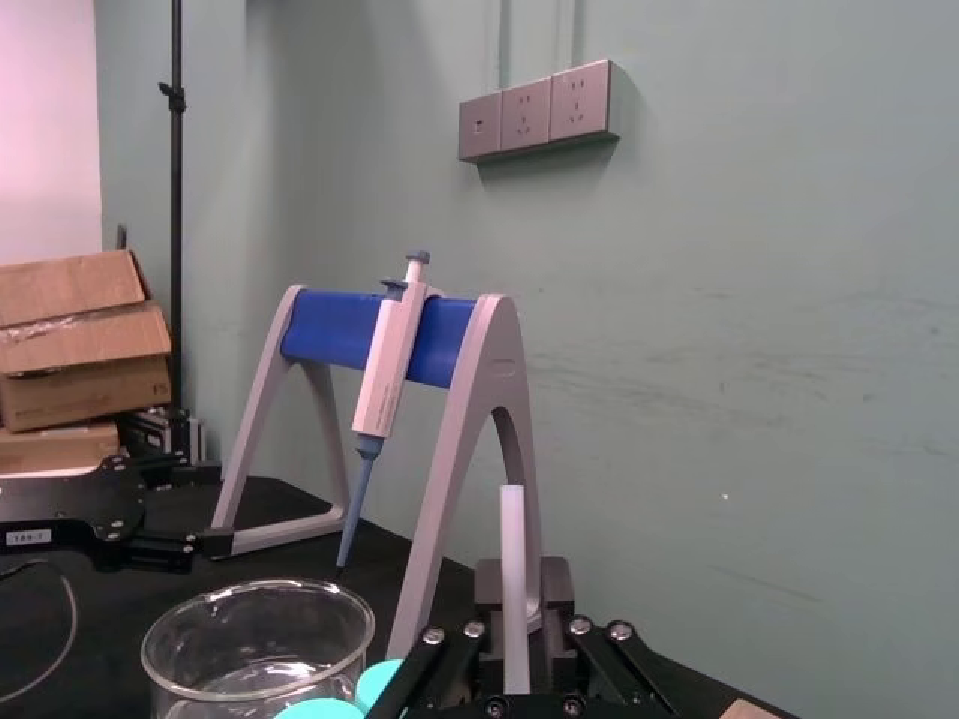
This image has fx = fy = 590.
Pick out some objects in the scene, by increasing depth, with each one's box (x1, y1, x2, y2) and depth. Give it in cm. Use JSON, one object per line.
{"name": "turquoise cap", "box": [355, 659, 402, 715], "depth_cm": 21.6}
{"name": "clear glass beaker", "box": [141, 578, 375, 719], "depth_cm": 28.2}
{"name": "blue and white pipette stand", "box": [204, 258, 542, 658], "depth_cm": 40.4}
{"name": "pipette", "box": [336, 252, 441, 577], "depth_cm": 43.5}
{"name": "power outlet", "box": [550, 60, 619, 141], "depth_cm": 74.2}
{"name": "power outlet", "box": [500, 78, 551, 151], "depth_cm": 80.7}
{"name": "power outlet", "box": [459, 91, 502, 162], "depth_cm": 86.4}
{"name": "cardboard box", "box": [0, 422, 120, 475], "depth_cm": 156.6}
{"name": "cardboard box", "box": [0, 250, 171, 431], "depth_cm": 157.0}

